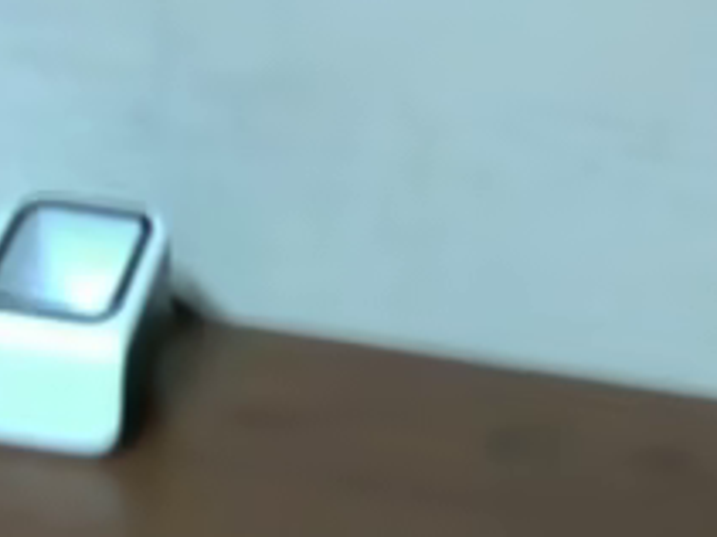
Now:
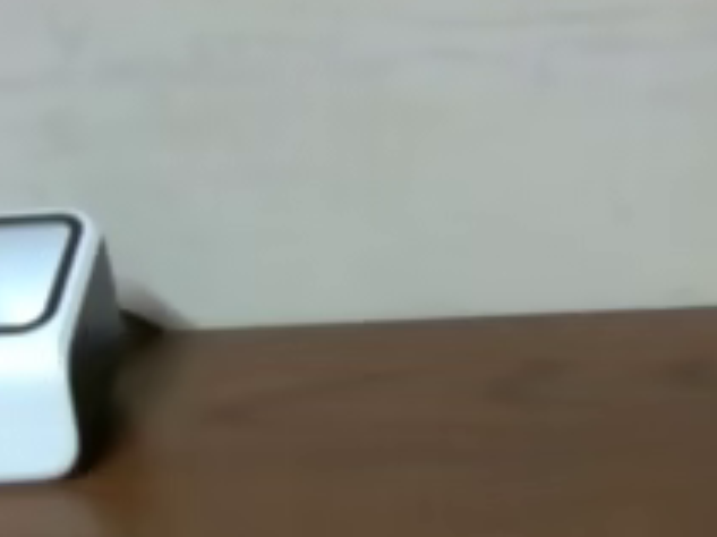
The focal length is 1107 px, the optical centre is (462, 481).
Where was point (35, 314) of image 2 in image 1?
[102, 307]
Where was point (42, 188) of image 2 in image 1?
[117, 173]
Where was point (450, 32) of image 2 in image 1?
[516, 113]
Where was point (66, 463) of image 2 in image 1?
[106, 446]
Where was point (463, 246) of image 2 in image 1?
[488, 298]
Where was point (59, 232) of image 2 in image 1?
[131, 229]
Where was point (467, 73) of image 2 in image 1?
[523, 151]
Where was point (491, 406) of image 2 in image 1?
[486, 457]
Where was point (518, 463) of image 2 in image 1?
[502, 520]
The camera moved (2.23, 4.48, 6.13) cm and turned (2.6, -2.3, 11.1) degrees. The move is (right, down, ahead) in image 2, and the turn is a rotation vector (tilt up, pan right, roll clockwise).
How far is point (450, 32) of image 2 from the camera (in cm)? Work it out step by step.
Same point in image 1: (516, 113)
Lens distortion: small
Corrected for the turn = (516, 113) rotated by (-2.6, 2.3, -11.1) degrees = (493, 160)
Parallax in y = 160 − 32 = 128 px
Pixels from centre = 160 − 481 = -321 px
Depth = (focal length × move down − pixels from centre × move ahead) ÷ parallax = (1107 × 4.48 − (-321) × 6.13) ÷ 128 = (4959.36 − (-1967.73)) ÷ 128 = 6927.09 ÷ 128 = 54.1 cm
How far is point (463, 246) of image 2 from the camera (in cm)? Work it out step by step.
Same point in image 1: (488, 298)
Lens distortion: small
Corrected for the turn = (488, 298) rotated by (-2.6, 2.3, -11.1) degrees = (501, 343)
Parallax in y = 343 − 246 = 97 px
Pixels from centre = 343 − 481 = -138 px
Depth = (focal length × move down − pixels from centre × move ahead) ÷ parallax = (1107 × 4.48 − (-138) × 6.13) ÷ 97 = (4959.36 − (-845.94)) ÷ 97 = 5805.3 ÷ 97 = 59.8 cm
